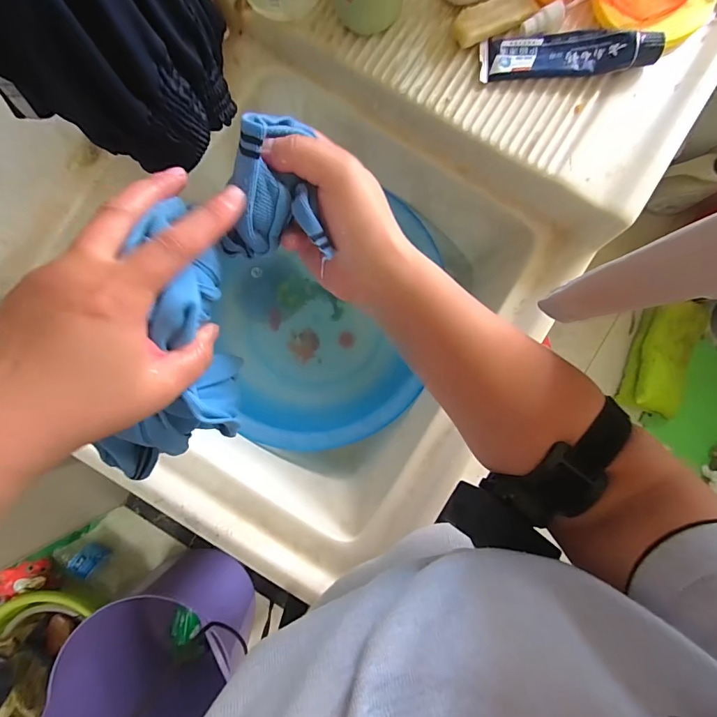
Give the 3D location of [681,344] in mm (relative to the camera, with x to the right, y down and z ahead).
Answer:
(1084, -46, 1296)

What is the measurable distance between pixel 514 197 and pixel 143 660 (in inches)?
54.15

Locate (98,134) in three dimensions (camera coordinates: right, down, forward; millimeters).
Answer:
(-162, -139, 240)

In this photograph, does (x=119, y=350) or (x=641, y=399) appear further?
(x=641, y=399)

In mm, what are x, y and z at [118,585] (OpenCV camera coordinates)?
(-697, 660, 1123)

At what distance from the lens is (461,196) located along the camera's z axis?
46.3cm

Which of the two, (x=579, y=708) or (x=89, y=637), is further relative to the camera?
(x=89, y=637)

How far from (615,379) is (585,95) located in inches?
47.08

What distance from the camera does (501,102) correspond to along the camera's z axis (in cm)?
38.7

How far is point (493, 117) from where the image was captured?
1.262 ft

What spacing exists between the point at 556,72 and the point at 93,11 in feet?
1.297

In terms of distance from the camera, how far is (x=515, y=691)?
0.161m

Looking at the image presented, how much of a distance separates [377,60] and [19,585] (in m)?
1.448

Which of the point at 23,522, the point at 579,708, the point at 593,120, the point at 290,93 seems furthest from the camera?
the point at 23,522

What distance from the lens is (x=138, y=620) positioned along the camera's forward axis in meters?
1.050

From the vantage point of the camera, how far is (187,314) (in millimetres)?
195

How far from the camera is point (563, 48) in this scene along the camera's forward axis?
0.378 metres

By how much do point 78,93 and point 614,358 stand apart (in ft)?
4.971

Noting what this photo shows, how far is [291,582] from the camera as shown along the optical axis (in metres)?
0.389

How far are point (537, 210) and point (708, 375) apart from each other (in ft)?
4.537

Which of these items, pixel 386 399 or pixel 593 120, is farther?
pixel 386 399

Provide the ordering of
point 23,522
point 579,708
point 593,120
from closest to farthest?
point 579,708 → point 593,120 → point 23,522

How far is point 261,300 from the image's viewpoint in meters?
0.598
